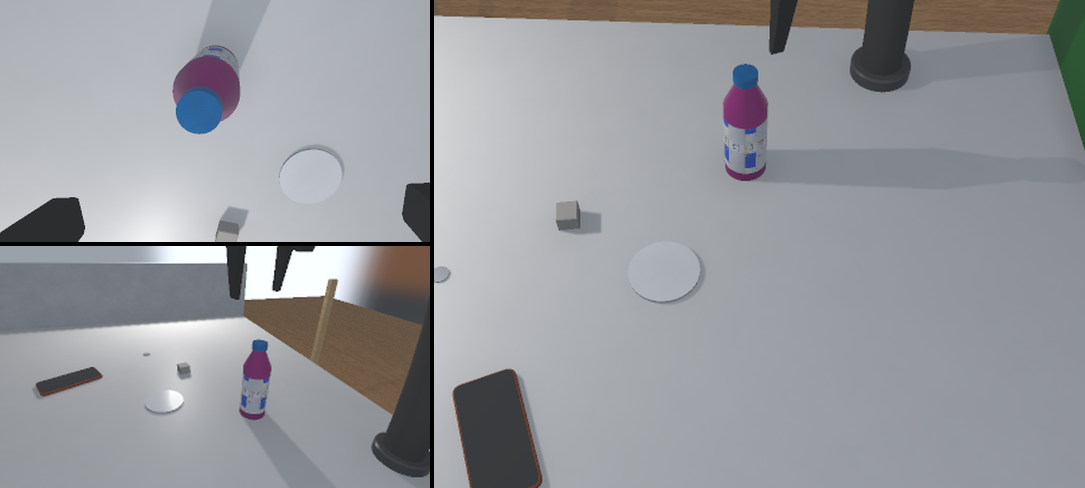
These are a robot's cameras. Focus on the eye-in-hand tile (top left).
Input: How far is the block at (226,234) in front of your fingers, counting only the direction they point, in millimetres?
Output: approximately 243 millimetres
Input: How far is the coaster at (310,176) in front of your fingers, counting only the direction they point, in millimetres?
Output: approximately 258 millimetres
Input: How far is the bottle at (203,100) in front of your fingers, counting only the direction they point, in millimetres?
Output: approximately 93 millimetres
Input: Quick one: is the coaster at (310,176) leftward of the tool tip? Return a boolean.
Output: false
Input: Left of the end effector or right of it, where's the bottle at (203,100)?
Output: left
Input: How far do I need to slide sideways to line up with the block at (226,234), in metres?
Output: left 0.016 metres
